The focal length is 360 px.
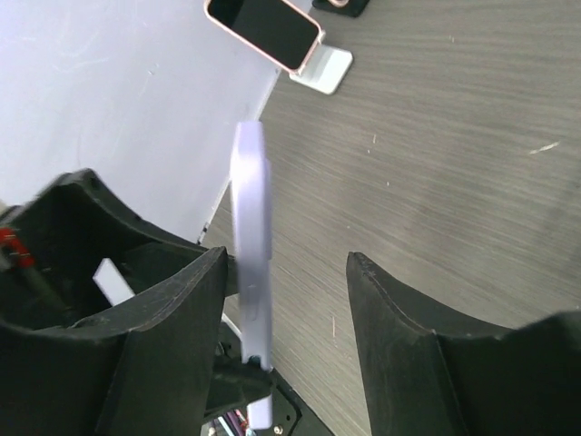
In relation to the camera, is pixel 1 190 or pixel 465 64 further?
pixel 1 190

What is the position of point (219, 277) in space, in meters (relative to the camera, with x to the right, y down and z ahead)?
(-0.028, 0.023, 0.138)

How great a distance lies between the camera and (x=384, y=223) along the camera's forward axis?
0.423 metres

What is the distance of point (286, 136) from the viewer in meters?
0.566

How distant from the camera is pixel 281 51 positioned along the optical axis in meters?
0.487

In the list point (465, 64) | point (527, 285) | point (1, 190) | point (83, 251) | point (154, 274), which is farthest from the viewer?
point (1, 190)

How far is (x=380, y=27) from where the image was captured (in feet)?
1.620

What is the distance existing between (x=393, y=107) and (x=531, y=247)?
0.754ft

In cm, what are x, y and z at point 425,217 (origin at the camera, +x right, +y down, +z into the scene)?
(14.8, 0.0, 39.2)

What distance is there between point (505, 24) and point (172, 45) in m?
0.456

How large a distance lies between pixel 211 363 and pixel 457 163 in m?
0.350

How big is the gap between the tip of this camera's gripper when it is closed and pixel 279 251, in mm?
373

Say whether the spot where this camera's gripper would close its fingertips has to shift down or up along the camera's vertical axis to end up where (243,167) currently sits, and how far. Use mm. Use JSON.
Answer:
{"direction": "up", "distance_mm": 35}

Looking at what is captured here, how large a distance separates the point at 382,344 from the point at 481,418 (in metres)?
0.042

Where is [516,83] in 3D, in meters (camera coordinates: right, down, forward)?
(0.232, -0.139, 0.363)

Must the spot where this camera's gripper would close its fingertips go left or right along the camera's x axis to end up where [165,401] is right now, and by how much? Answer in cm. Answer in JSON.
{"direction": "left", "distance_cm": 2.6}

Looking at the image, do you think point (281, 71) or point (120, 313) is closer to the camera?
point (120, 313)

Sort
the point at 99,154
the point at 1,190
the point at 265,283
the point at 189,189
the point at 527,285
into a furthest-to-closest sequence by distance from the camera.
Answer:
the point at 189,189
the point at 99,154
the point at 1,190
the point at 527,285
the point at 265,283

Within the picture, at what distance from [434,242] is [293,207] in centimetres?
21.0

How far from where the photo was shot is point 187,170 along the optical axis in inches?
25.71

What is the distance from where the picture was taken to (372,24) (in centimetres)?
50.5

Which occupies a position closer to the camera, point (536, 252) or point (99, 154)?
point (536, 252)

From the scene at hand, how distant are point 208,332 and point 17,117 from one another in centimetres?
51.0

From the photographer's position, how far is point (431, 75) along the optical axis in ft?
1.401

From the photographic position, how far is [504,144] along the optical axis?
357mm

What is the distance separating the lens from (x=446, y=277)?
0.364 metres

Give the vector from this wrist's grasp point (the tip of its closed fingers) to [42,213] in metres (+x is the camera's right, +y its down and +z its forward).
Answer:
(-0.114, -0.020, 0.015)
